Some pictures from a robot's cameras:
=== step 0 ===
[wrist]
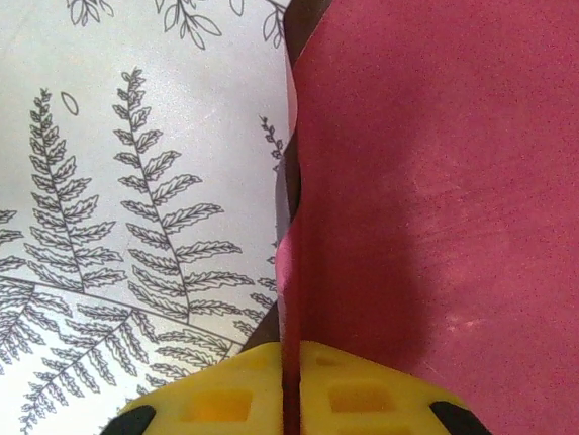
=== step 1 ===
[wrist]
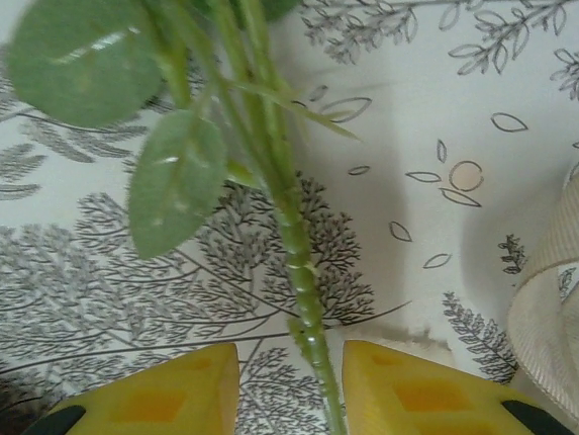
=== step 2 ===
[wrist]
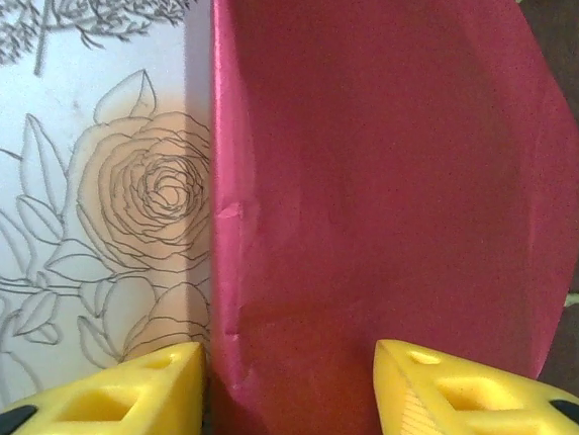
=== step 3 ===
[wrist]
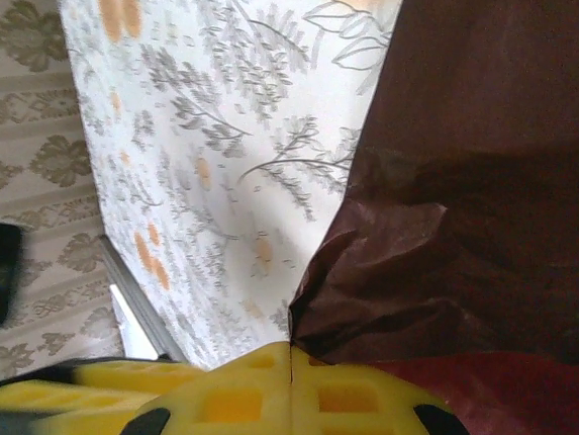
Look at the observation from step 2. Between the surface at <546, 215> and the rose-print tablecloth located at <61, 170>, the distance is 18.3 centimetres.
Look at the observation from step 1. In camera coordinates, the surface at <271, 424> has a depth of 11.6 centimetres.
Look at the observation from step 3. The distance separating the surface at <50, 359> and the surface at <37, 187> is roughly 29.1 centimetres.
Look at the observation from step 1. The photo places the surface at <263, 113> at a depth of 8.2 centimetres.
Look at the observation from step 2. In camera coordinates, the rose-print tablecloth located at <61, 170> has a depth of 7.8 centimetres.
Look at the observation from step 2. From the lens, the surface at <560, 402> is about 6.3 centimetres away.
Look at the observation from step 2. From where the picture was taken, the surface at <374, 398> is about 11.6 centimetres away.
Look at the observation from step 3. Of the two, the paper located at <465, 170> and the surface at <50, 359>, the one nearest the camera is the paper located at <465, 170>.
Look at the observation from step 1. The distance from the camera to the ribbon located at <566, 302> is 9.9 centimetres.
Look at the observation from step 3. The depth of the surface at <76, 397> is 11.5 centimetres.
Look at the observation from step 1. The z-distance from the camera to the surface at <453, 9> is 7.9 centimetres.
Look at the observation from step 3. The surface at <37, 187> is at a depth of 47.5 centimetres.
